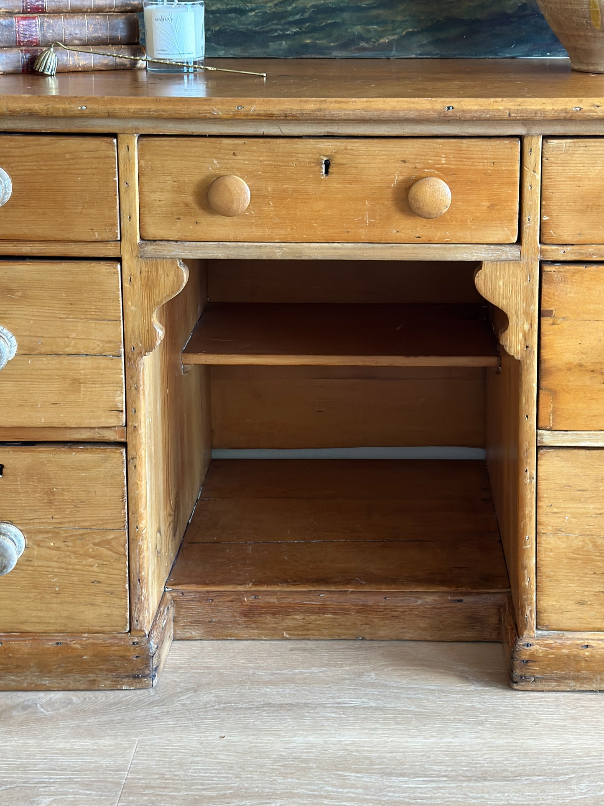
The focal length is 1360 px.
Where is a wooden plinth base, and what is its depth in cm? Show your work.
Position in the image: (337, 615)
Endpoints: (175, 612), (498, 617)
Apparent span = sqrt((498 - 175)**2 + (617 - 612)**2) = 323 px
Real span ~ 45.7 cm
Depth = focal length * real span / apparent span = 1360 * 45.7 / 323 = 192.4 cm
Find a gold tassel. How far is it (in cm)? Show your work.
Position in the image: (52, 61)
Endpoints: (39, 56), (266, 74)
Apparent span = sqrt((266 - 39)**2 + (74 - 56)**2) = 228 px
Real span ~ 30.6 cm
Depth = focal length * real span / apparent span = 1360 * 30.6 / 228 = 182.5 cm
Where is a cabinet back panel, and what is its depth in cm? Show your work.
Position in the image: (345, 408)
Endpoints: (212, 405), (483, 408)
Apparent span = sqrt((483 - 212)**2 + (408 - 405)**2) = 271 px
Real span ~ 45.8 cm
Depth = focal length * real span / apparent span = 1360 * 45.8 / 271 = 229.8 cm
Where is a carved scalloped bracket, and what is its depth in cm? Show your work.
Position in the image: (508, 300)
Endpoints: (498, 263), (522, 356)
Apparent span = sqrt((522 - 498)**2 + (356 - 263)**2) = 96 px
Real span ~ 12.1 cm
Depth = focal length * real span / apparent span = 1360 * 12.1 / 96 = 171.4 cm
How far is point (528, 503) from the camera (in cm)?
175.9
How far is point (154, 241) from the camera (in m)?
1.694
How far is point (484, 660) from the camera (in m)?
1.877
